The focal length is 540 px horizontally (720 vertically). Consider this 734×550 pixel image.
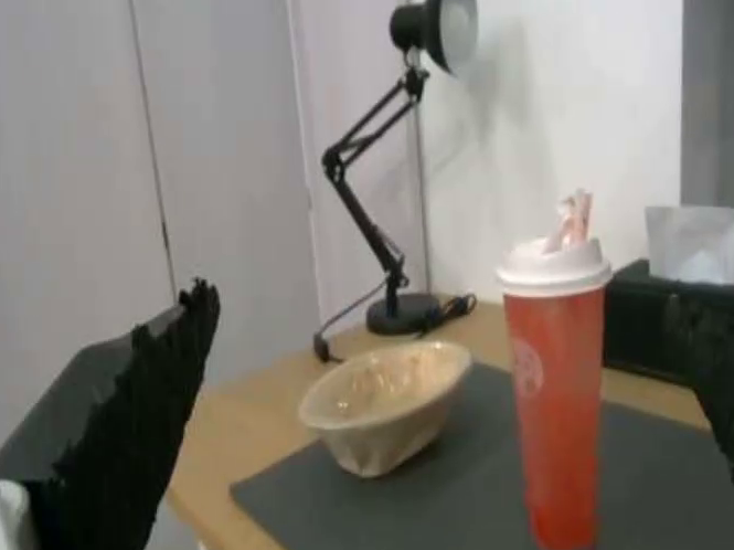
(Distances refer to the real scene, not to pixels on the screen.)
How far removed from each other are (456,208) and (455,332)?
28.5 centimetres

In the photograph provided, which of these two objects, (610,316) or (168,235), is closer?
(610,316)

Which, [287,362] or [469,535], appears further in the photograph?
[287,362]

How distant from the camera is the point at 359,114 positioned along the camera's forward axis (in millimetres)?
1305

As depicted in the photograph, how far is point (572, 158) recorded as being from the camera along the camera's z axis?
92.3cm

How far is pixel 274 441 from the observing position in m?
0.663

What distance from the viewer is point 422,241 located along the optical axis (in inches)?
48.11

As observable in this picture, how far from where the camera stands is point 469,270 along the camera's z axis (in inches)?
44.62

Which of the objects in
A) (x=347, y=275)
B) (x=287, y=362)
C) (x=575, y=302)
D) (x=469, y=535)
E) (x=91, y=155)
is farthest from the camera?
(x=347, y=275)

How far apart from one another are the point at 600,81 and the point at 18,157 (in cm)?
107.8

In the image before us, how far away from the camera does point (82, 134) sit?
3.719ft

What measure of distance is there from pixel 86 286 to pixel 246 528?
0.810 m

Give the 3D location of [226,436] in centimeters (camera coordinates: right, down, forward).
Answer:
(-17.7, 15.4, 68.3)

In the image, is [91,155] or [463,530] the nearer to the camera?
[463,530]

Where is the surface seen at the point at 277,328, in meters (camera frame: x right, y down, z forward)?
(-0.239, 0.110, 1.455)

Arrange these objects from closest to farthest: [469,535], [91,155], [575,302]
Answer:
1. [575,302]
2. [469,535]
3. [91,155]

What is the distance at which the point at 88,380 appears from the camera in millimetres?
86

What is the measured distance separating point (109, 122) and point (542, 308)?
1.057 m

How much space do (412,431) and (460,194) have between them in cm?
65.5

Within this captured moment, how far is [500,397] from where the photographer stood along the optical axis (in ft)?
2.236

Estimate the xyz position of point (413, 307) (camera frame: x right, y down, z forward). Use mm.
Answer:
(89, 47, 1017)

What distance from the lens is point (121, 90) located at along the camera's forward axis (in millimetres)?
1174

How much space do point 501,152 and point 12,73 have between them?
3.083 feet
